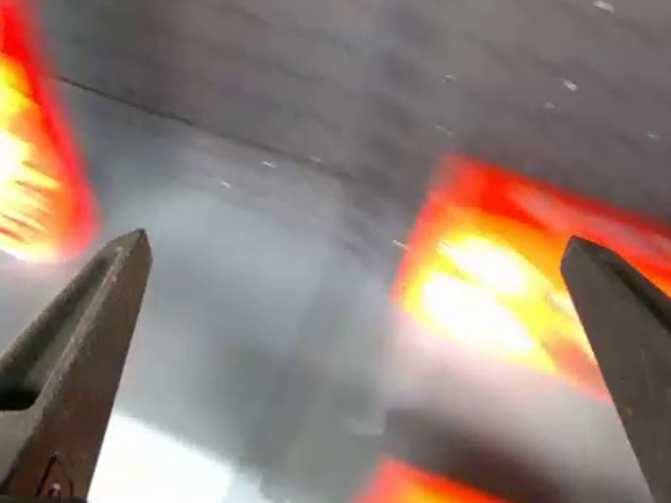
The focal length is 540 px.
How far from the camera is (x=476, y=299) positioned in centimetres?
32.0

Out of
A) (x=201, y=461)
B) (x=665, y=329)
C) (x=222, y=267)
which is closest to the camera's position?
(x=665, y=329)

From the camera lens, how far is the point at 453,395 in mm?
315

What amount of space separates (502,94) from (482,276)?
0.100m

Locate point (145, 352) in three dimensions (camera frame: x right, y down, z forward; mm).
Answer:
(-114, 61, 316)

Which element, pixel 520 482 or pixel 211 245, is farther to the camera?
pixel 211 245

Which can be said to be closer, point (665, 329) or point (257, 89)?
point (665, 329)

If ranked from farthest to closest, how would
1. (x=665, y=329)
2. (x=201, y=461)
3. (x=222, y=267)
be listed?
(x=222, y=267) > (x=201, y=461) > (x=665, y=329)

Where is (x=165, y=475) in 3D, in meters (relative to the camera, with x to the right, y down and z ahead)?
(-0.089, 0.117, 0.274)

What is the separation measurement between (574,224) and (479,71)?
0.101m

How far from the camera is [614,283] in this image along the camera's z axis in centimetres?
10.6

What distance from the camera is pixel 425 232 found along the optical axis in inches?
13.86

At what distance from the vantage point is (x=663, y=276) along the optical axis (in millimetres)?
288

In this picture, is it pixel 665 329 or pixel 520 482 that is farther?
pixel 520 482

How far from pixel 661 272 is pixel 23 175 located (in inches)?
13.79

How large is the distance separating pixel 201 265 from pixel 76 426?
281 mm

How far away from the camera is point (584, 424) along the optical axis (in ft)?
1.025

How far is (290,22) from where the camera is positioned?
28.4 centimetres

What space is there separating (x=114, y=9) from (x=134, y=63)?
0.110ft

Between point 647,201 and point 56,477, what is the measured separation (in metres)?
0.314

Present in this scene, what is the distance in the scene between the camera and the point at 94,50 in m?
0.340

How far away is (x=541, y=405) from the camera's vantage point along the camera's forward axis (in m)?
0.316

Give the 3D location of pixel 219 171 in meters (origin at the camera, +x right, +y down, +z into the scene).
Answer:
(-0.082, -0.056, 0.379)
